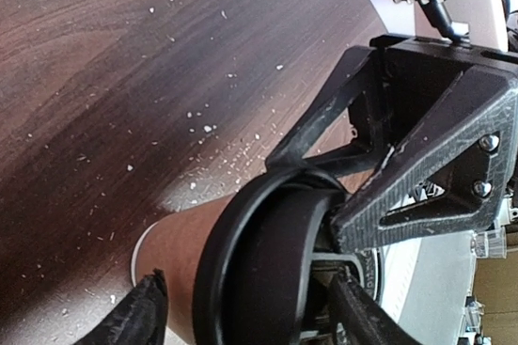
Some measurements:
how much left or right till im lined up with the cup at column 171, row 245
a: 1.2 in left
b: 1.2 in right
a
Camera-to-cup at column 171, row 245 range?
a: 4.5 in
b: 8.4 in
c: 15.6 in
a
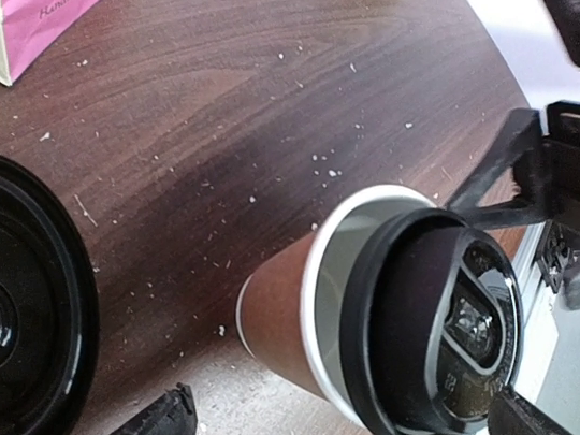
how much left or right till im lined up with the black dome lid at column 41, row 293
a: 3.6 in right
b: 3.6 in left
b
Camera-to-black dome lid at column 41, row 293 range?
a: 3.3 in
b: 1.0 in
c: 6.0 in
d: 1.8 in
a
